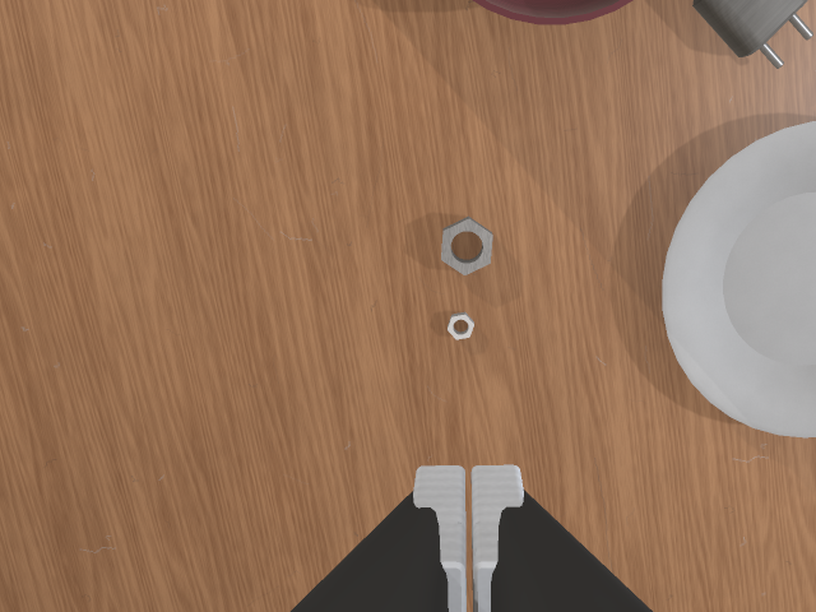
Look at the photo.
Input: sideways offset the nut @ (x=469, y=263) vs gripper
I need it in cm.
Output: 0.2 cm to the right
Input: State the distance between the gripper fingertips and the plug @ (x=751, y=23). I need it in cm.
Output: 32.7 cm
Input: From the tips of the fingers, how far forward along the approach axis is the nut @ (x=469, y=263), in cm?
Output: 28.3 cm
Input: How far in front of the tool tip does the nut @ (x=464, y=333) sit along the gripper's axis, ignoring sideways offset, in cm?
Output: 29.1 cm
Input: To center the gripper's aim on pixel (x=722, y=182), which vertical direction in the camera picture?
Output: Up
